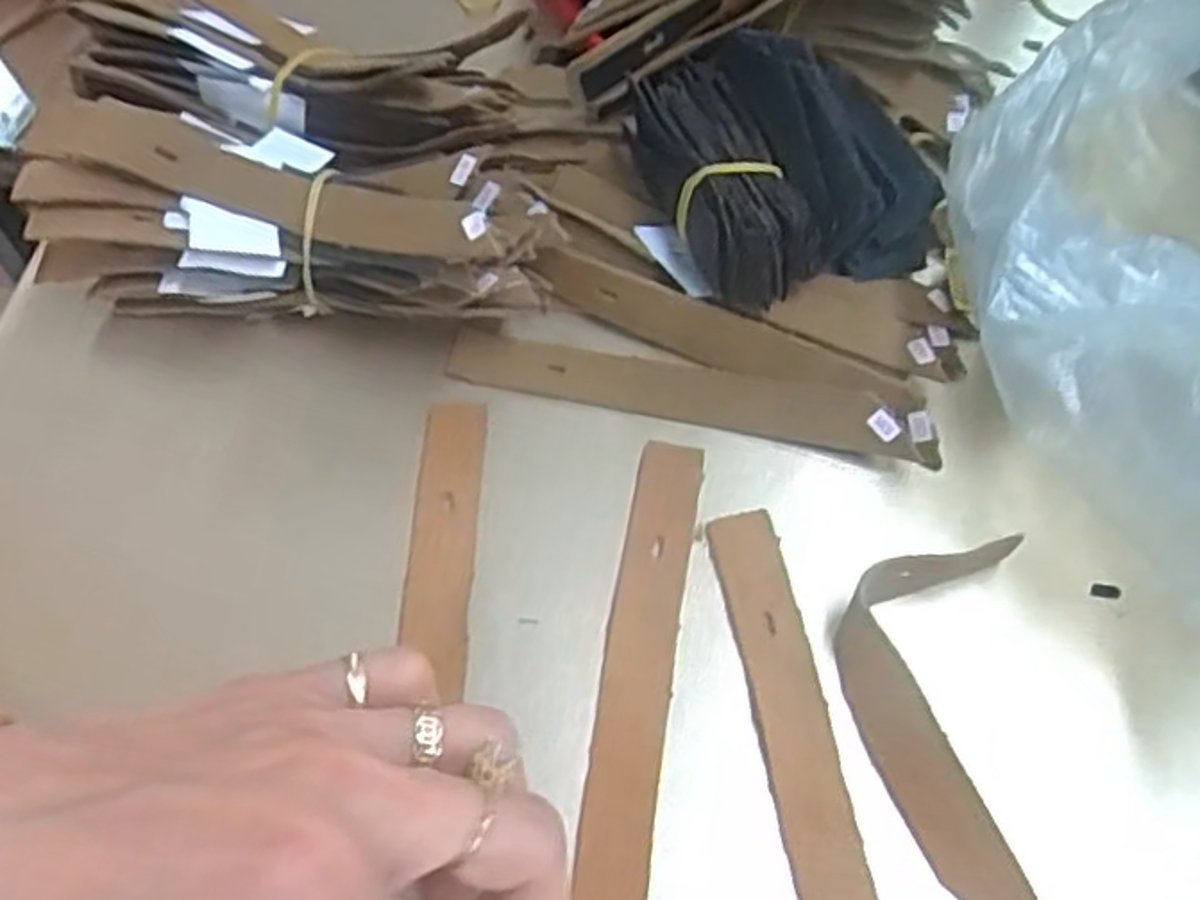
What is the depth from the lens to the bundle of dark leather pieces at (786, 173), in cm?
29.8
